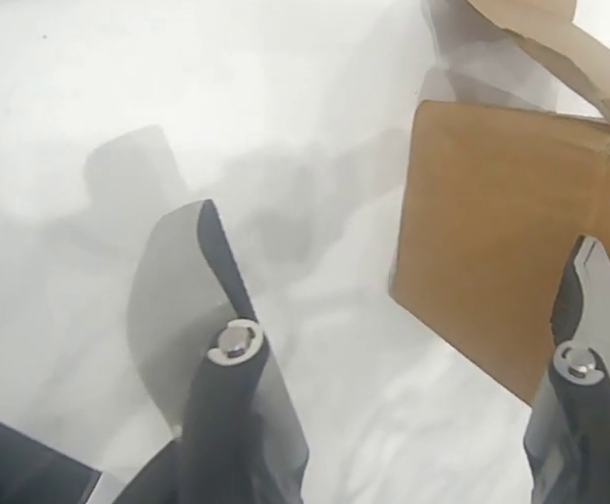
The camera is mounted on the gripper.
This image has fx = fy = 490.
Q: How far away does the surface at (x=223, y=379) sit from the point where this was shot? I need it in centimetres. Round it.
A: It's about 9 centimetres away.
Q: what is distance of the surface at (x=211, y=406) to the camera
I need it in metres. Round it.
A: 0.09 metres.
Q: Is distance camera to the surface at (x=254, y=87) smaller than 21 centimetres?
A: Yes.
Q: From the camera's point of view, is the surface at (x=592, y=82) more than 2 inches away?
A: Yes.
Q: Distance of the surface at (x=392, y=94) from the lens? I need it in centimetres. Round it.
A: About 17 centimetres.
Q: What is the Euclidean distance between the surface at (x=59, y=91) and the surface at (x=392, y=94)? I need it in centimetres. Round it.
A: roughly 10 centimetres
